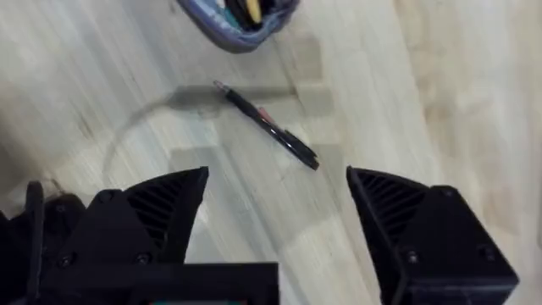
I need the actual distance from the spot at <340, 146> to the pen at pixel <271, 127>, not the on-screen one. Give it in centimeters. Roughly 8.4 centimetres
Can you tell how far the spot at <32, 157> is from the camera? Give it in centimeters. Roughly 29.9 centimetres
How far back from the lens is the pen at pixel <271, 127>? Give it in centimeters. Roughly 33.0 centimetres
